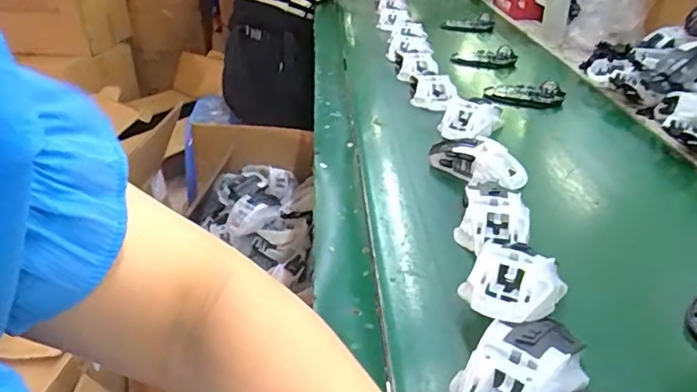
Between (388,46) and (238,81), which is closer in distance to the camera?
(388,46)

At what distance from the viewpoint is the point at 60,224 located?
20.9 centimetres

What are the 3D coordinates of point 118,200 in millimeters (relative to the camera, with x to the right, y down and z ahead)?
(-91, 2, 228)

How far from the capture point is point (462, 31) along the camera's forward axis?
118.1 centimetres

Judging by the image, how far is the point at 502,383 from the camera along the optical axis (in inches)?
13.55

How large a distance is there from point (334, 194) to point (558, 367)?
1.008 ft

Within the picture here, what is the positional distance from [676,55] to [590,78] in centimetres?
13.9

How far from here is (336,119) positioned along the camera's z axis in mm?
791

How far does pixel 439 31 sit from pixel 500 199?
2.605 feet

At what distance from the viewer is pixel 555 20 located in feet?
3.793

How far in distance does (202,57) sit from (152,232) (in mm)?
2198

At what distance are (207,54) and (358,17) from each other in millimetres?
1238

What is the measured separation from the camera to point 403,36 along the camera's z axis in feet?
3.369

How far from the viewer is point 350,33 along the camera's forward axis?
1198 millimetres

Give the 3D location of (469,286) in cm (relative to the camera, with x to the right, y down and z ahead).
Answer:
(9.0, 6.7, 41.2)

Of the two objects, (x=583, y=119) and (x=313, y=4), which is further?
(x=313, y=4)

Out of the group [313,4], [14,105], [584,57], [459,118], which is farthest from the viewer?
[313,4]

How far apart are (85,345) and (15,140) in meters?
0.117

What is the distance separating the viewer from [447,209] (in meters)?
0.567

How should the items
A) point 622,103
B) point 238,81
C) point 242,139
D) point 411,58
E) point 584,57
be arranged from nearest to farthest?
point 622,103 < point 411,58 < point 584,57 < point 242,139 < point 238,81

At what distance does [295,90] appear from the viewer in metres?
1.441

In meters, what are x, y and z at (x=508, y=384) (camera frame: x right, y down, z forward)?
(0.100, 0.117, 0.343)

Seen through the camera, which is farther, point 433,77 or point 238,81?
point 238,81
